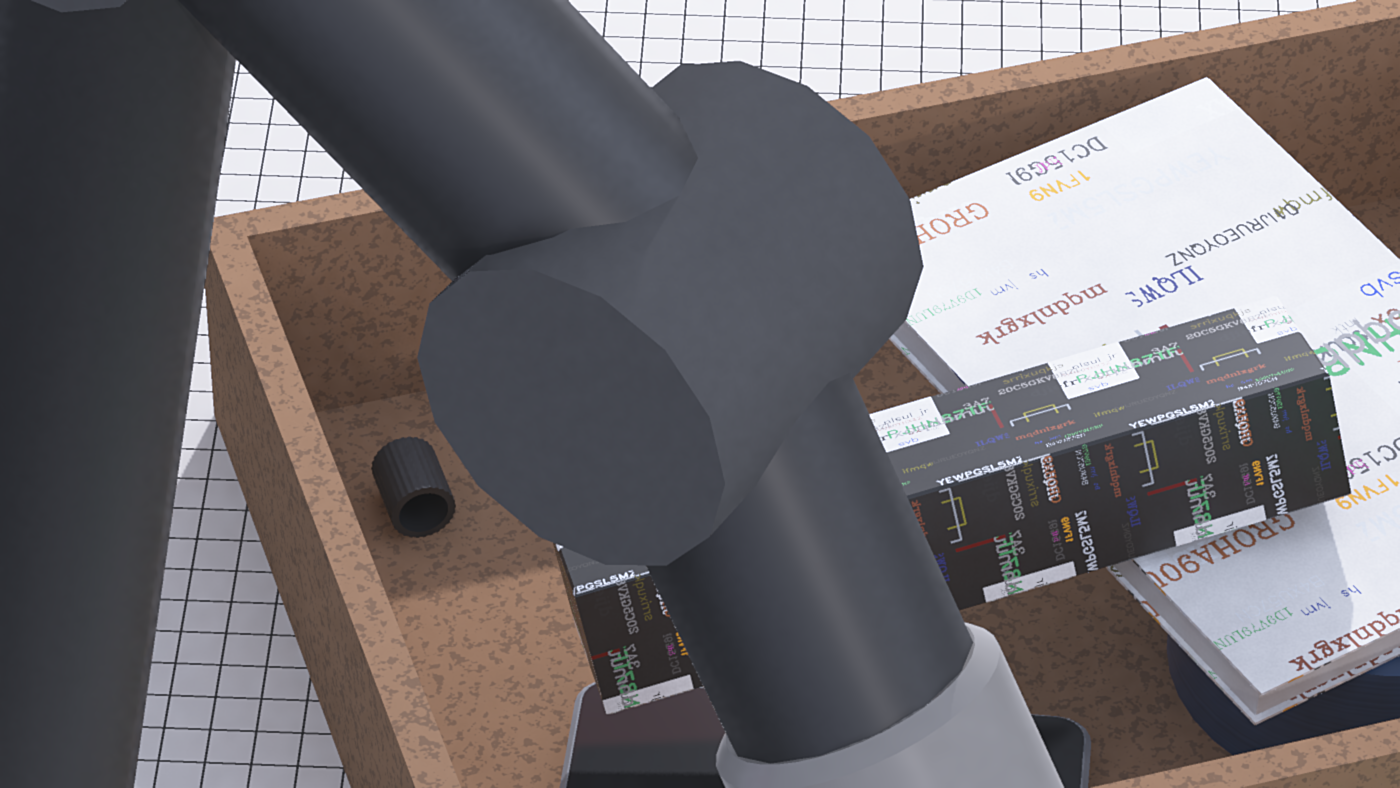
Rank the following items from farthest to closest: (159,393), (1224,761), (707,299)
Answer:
(1224,761) → (159,393) → (707,299)

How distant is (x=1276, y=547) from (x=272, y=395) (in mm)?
279

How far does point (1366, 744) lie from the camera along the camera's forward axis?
1.35 metres

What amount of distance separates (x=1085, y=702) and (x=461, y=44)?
2.350 ft

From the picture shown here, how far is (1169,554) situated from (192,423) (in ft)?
1.03

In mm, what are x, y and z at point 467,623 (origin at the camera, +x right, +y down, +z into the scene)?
(-66, 65, 1490)

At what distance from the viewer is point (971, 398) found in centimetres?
142.7

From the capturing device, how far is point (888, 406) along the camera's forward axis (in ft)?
5.12

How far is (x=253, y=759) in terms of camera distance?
1.45 metres

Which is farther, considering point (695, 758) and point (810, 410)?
point (695, 758)

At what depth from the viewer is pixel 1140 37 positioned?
67.01 inches

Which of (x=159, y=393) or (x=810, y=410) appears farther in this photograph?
(x=159, y=393)

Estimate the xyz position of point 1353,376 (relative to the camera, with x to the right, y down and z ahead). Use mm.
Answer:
(183, -5, 1471)

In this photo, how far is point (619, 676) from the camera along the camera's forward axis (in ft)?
4.58

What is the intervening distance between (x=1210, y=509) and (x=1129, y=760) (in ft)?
0.28

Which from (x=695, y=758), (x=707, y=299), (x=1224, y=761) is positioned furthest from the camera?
(x=695, y=758)

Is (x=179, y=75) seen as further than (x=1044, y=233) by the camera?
No

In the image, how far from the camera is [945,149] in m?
1.57

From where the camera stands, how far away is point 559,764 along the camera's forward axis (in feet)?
4.75

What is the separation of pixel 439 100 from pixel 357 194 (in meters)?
0.74

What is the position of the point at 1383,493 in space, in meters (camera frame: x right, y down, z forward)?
(0.187, 0.027, 1.439)

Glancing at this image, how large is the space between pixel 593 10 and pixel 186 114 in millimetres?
900

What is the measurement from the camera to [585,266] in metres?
0.78
